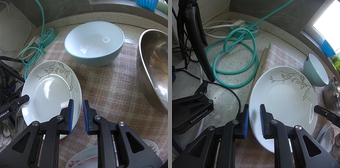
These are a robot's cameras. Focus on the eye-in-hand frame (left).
Is it the surface at 41,82 or the checked cloth at pixel 109,90 that's closer to the camera? checked cloth at pixel 109,90
Work out how much farther the teal bowl at pixel 94,42 lies from the camera than the surface at 69,105 does. Report lengths in mm. Digits only. 50
How far away from the viewer does the surface at 78,92 sit in mm? Digits only. 136
How far off is the teal bowl at pixel 94,42 from the checked cloth at pixel 109,90 in mm? Digits only. 103
How far is the surface at 105,44 from where the picture was taken in mm? Digits only. 143
If I'm looking through this camera, how far away is the surface at 58,101 in mm? Digits only. 164
Find the real distance, not the image one, between the surface at 97,70 and the surface at 41,82. Report lengths in mm. Digits only. 146
